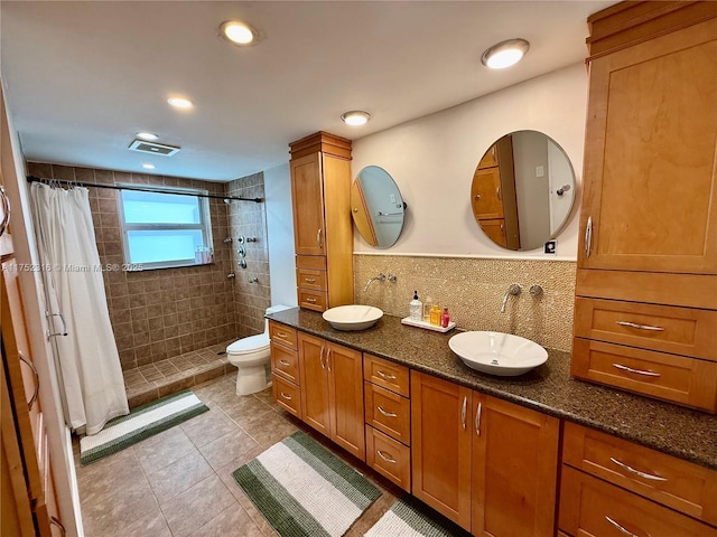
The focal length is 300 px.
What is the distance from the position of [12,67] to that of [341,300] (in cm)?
207

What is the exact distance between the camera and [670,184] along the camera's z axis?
101 centimetres

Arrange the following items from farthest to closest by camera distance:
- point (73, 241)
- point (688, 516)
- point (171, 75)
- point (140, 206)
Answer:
point (140, 206), point (73, 241), point (171, 75), point (688, 516)

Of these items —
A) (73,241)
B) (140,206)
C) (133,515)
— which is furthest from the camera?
(140,206)

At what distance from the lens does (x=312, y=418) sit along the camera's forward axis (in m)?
2.12

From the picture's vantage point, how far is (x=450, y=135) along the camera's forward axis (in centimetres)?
184

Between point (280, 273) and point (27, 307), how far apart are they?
2110 millimetres

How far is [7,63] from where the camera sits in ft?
3.95

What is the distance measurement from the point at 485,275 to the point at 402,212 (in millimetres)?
723

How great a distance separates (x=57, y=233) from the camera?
2.31 metres

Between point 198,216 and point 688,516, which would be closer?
point 688,516

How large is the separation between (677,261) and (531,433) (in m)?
0.79

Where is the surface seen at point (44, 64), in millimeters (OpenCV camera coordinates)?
(-1312, -853, 1236)

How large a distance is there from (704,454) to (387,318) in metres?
1.59

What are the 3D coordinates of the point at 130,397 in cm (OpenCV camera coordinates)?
(-204, 116, 265)

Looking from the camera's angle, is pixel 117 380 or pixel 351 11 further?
pixel 117 380

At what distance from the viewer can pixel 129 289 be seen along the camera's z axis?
3160 mm

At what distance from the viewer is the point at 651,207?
1.04 metres

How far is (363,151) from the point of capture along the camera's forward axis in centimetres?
233

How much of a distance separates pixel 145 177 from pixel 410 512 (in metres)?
3.87

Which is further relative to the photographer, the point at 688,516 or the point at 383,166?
the point at 383,166

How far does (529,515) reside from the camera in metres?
1.18

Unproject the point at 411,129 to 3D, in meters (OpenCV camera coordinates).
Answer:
(0.36, -0.95, 2.02)
